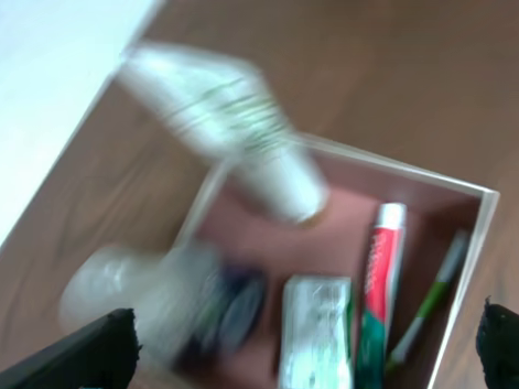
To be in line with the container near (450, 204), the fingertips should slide one hundred eight millimetres to the right.
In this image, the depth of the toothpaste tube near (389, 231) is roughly three hundred millimetres.
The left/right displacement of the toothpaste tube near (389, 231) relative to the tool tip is seventy-five millimetres to the right.
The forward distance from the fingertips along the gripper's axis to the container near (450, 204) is one hundred fifty-seven millimetres.
